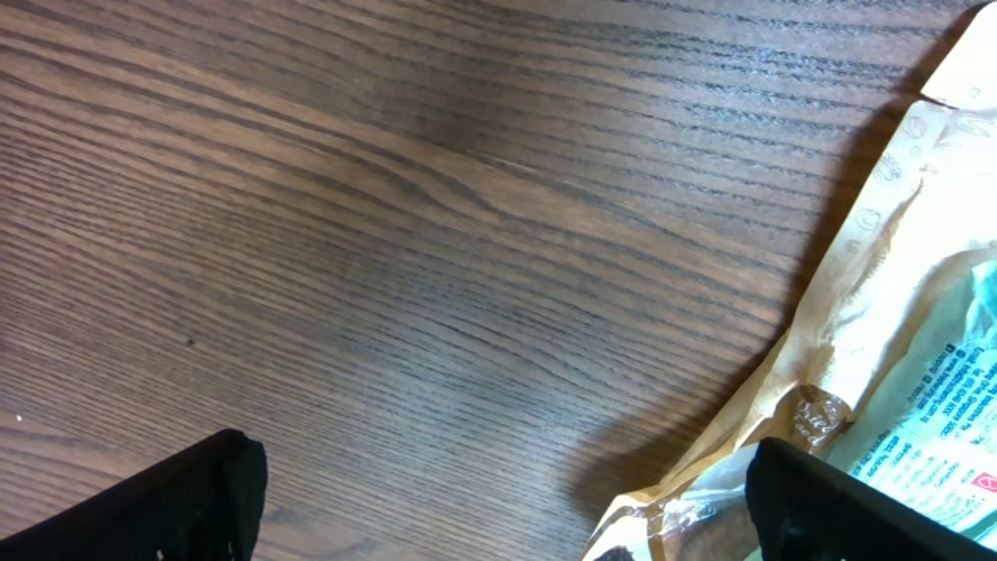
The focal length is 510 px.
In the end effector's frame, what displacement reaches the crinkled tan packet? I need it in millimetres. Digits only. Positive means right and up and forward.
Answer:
115, 25, 59
